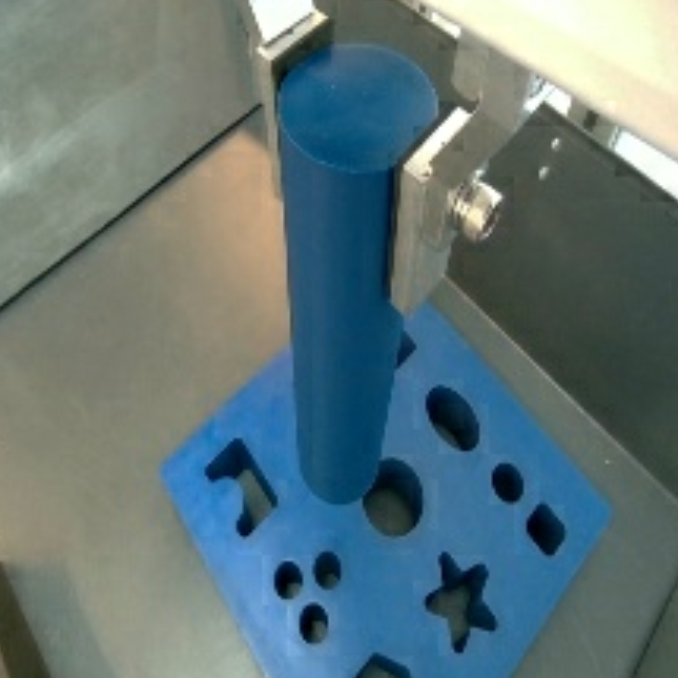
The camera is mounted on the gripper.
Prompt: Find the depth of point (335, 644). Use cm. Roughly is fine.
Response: Approximately 31 cm

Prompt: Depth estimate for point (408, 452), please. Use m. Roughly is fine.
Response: Approximately 0.36 m

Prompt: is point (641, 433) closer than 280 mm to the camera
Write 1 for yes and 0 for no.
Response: 0

